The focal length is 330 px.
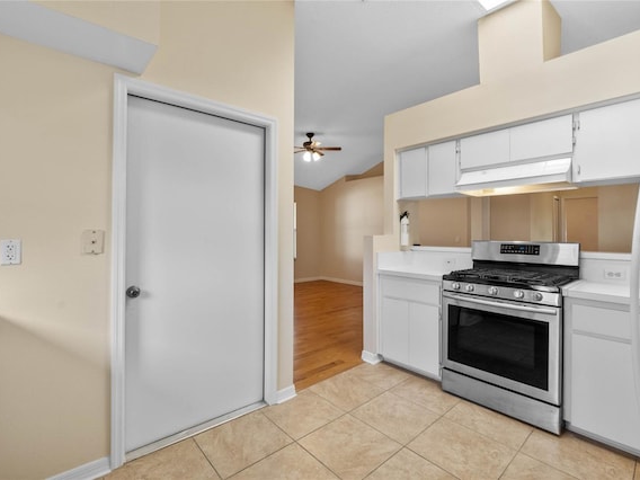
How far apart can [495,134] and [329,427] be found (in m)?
2.51

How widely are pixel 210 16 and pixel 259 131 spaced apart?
727mm

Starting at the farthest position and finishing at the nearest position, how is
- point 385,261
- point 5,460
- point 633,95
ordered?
point 385,261 > point 633,95 > point 5,460

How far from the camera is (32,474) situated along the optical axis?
1518mm

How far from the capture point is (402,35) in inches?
115

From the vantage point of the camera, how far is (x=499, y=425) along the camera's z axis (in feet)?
7.04

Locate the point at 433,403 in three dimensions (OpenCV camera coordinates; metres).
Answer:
(0.82, 1.19, 2.41)

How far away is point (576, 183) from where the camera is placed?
230 centimetres

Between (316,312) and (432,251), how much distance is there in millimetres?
2426

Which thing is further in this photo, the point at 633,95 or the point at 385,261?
the point at 385,261

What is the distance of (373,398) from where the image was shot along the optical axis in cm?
248

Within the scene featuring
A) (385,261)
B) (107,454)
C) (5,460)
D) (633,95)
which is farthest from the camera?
(385,261)

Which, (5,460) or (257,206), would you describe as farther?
(257,206)

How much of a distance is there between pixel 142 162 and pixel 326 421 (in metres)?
1.97

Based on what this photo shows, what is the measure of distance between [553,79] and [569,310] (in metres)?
1.58

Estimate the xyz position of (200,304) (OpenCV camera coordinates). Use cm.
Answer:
(-77, 41, 209)

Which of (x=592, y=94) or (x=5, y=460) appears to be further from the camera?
(x=592, y=94)

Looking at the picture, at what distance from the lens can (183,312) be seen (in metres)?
2.01

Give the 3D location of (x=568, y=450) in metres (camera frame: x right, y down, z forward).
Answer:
(1.42, 1.21, 1.91)

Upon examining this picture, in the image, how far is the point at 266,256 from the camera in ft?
7.73

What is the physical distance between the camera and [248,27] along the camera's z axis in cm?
221

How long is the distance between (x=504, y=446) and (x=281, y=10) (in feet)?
10.5

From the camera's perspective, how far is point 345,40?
3017 mm
